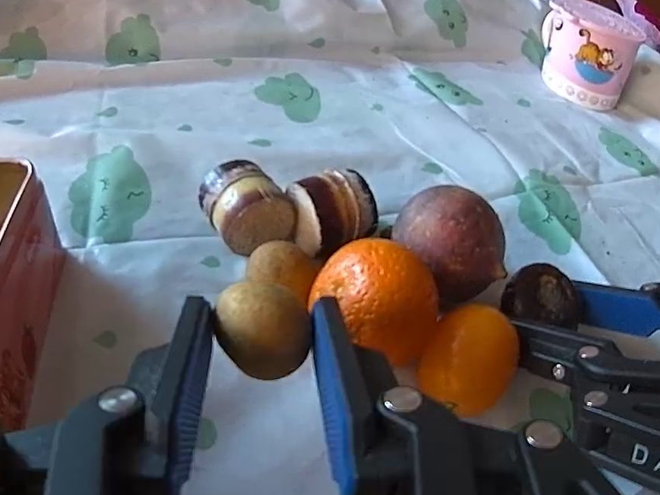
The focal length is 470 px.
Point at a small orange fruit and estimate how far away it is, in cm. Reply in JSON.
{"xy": [382, 286], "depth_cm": 14.3}
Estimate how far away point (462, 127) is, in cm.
29.2
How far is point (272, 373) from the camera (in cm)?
11.0
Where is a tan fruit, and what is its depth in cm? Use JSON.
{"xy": [280, 262], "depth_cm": 17.2}
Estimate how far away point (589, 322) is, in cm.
16.0
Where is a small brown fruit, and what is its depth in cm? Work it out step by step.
Position in the image: (263, 320)
Opposite edges: (263, 282), (263, 379)
Apparent span = 379 − 282 = 97 px
Actual span ≈ 2.4 cm
Depth = focal length × actual span ÷ apparent span = 470 × 2.4 ÷ 97 = 11.6 cm
